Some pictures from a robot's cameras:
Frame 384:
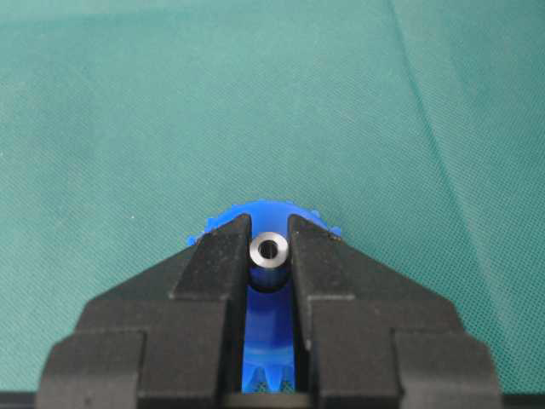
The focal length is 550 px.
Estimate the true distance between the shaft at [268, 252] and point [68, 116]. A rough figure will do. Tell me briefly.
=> It comes to 146 millimeters.
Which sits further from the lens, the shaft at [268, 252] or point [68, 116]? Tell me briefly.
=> Point [68, 116] is more distant.
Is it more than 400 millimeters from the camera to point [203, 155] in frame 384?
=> No.
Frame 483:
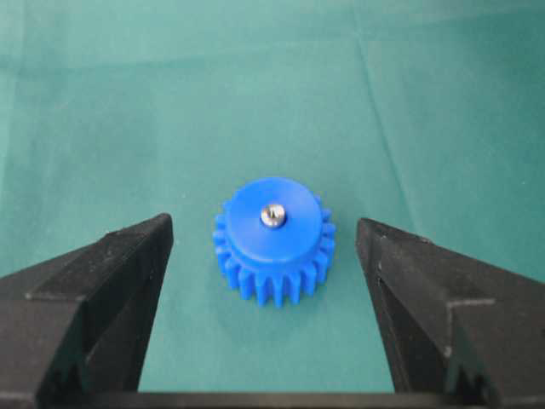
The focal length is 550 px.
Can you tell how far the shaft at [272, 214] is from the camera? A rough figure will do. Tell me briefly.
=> About 278 millimeters.
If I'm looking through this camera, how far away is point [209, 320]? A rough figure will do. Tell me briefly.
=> Its depth is about 300 millimeters.
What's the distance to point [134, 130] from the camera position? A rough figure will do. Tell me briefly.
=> About 362 millimeters from the camera.
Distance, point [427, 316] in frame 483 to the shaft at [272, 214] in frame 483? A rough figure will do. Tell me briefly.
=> They're about 171 millimeters apart.
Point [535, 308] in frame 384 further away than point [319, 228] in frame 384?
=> Yes.
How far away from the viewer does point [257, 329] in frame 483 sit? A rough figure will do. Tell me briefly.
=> Somewhere near 297 millimeters.
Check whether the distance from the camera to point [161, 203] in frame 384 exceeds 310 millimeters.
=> No.
